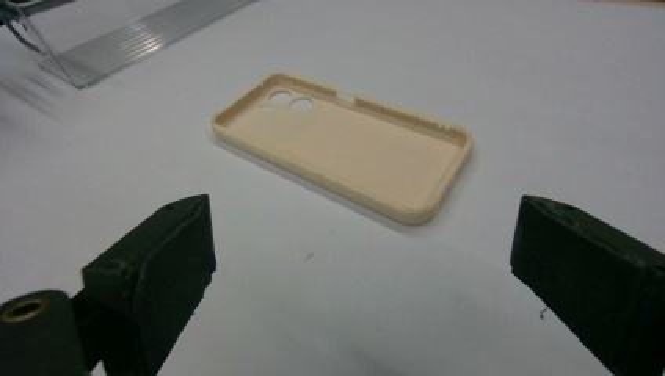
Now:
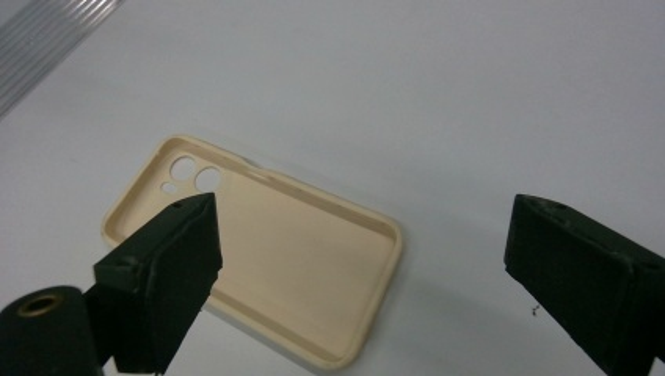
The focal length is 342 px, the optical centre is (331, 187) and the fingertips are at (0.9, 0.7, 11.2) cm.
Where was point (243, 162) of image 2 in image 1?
[334, 93]
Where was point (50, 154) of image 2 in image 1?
[171, 83]
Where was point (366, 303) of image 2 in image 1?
[437, 185]
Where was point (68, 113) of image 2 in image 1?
[188, 63]
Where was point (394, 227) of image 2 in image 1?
[465, 134]
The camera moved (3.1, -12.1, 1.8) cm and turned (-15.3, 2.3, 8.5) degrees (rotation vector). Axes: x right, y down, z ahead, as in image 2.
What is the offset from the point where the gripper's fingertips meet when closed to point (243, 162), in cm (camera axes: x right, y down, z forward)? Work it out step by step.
Match in image 1: (334, 93)
Lens distortion: small
With the camera's turn undone = (334, 93) rotated by (15.3, -2.3, -8.5) degrees = (297, -14)
Shift in y = -14 - 162 = -176 px
Pixels from centre = -14 - 187 = -201 px
Depth = (focal length · move down - pixels from centre · move ahead) / shift = (342 · (-12.1) - (-201) · 1.8) / (-176) = (-4138.2 - (-361.8)) / (-176) = -3776.4 / (-176) = 21.5 cm
Right of the camera = (x - centre x) · depth / focal length = (243 - 331) · 21.5 / 342 = -5.5 cm
Down from the camera = (y - centre y) · depth / focal length = (162 - 187) · 21.5 / 342 = -1.6 cm
From the fingertips = (right, down, depth) - fingertips = (-5.5, -1.6, 21.5) - (0.9, 0.7, 11.2) = (-6.4, -2.3, 10.3) cm
Between the fingers? no
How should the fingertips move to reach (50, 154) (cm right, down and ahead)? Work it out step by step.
Match in image 1: (171, 83)
Lens distortion: small
With the camera's turn undone = (171, 83) rotated by (15.3, -2.3, -8.5) degrees = (110, -1)
Shift in y = -1 - 154 = -155 px
Pixels from centre = -1 - 187 = -188 px
Depth = (focal length · move down - pixels from centre · move ahead) / shift = (342 · (-12.1) - (-188) · 1.8) / (-155) = (-4138.2 - (-338.4)) / (-155) = -3799.8 / (-155) = 24.5 cm
Right of the camera ≈ -20.4 cm
Down from the camera ≈ -2.4 cm
From the fingertips = (right, down, depth) - fingertips = (-20.4, -2.4, 24.5) - (0.9, 0.7, 11.2) = (-21.3, -3.1, 13.3) cm
Between the fingers? no
